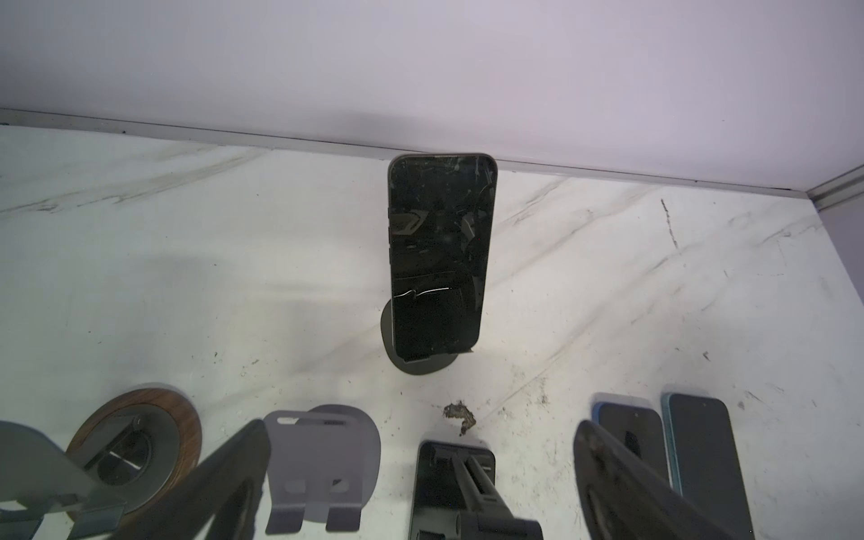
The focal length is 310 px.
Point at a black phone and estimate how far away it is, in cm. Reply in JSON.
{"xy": [442, 188], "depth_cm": 19.3}
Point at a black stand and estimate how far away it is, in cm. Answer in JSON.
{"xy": [460, 482], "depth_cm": 22.1}
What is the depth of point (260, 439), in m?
0.088
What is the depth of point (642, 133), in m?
0.394
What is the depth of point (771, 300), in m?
0.395
